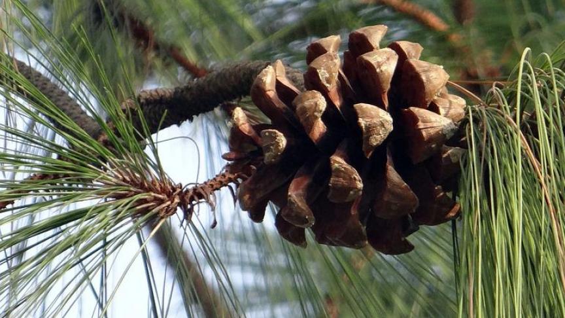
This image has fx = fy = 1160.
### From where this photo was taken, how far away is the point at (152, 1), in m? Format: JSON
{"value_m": 0.625}

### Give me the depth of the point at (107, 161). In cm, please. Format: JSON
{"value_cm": 50.3}

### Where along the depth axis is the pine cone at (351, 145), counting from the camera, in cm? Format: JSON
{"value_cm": 46.8}

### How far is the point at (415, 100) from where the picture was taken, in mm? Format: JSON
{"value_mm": 463}

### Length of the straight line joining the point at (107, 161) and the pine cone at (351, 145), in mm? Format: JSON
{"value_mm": 110}

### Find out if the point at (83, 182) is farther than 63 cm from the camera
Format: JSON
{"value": false}

